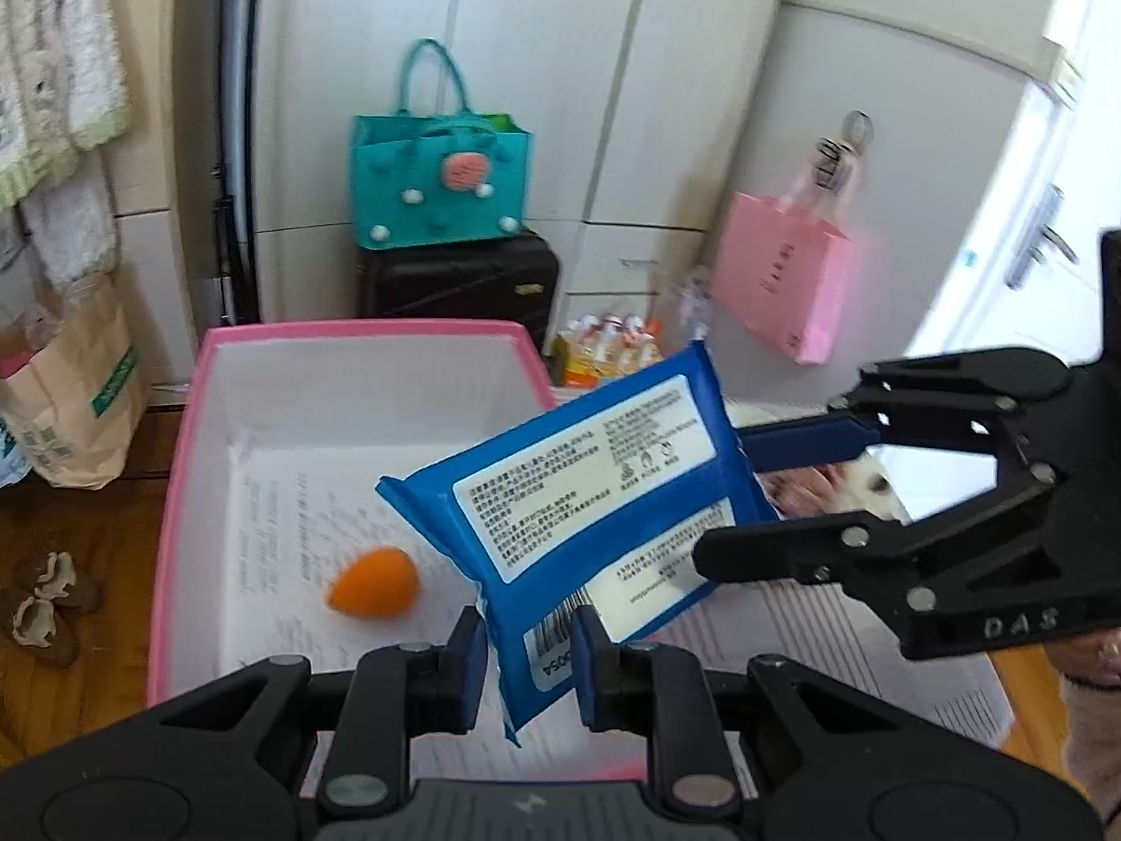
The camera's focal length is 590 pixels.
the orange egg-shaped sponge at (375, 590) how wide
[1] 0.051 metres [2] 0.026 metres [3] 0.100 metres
1
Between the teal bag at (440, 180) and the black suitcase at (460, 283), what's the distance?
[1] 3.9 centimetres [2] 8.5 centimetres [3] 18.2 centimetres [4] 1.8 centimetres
3
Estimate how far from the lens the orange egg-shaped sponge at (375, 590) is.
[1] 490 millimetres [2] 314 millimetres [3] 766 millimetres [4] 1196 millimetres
2
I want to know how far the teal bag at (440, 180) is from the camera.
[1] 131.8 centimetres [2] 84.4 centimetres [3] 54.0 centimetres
2
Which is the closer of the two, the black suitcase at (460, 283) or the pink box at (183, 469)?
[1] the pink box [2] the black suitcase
1
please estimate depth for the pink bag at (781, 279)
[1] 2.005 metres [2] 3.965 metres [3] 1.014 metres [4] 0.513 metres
3
